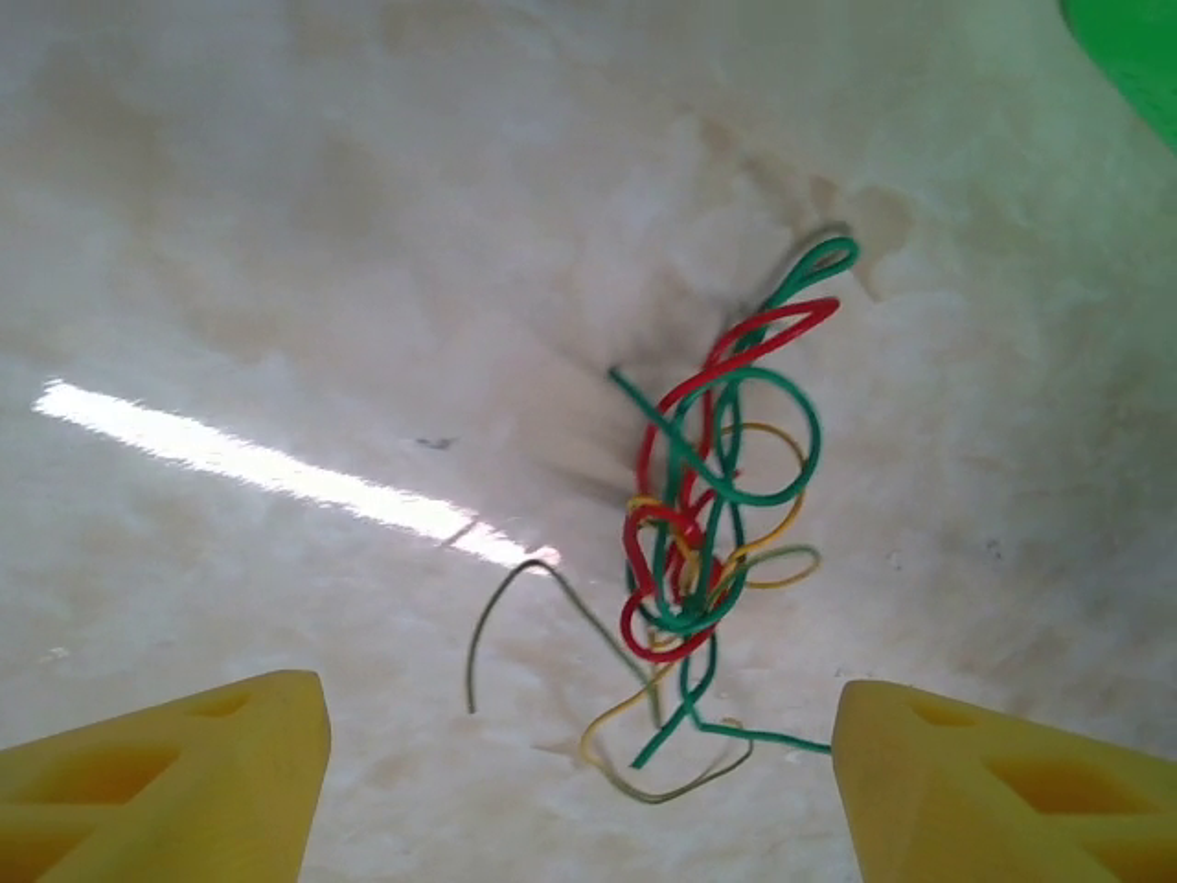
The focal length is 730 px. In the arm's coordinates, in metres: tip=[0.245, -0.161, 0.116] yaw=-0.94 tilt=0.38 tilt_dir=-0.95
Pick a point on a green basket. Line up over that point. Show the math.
Green basket: pixel (1130, 35)
Spot straight below the gripper: (427, 411)
Error right in the picture: about 0.171 m
Error up in the picture: about 0.085 m
Picture right, in the arm's axes = (cos(yaw), sin(yaw)) = (cos(-0.94), sin(-0.94)) = (0.590, -0.808)
Picture up, in the arm's axes = (-sin(yaw), cos(yaw)) = (0.808, 0.590)
Move = error right * picture right + error up * picture up = 0.171 * (0.590, -0.808) + 0.085 * (0.808, 0.590) = (0.170, -0.088) m
Goal = tip + move = (0.245, -0.161) + (0.170, -0.088) = (0.415, -0.249) m
Distance to move = sqrt(0.170^2 + (-0.088)^2) = 0.191 m
Lined up already (within 0.02 m)? 0.191 >= 0.02, so no
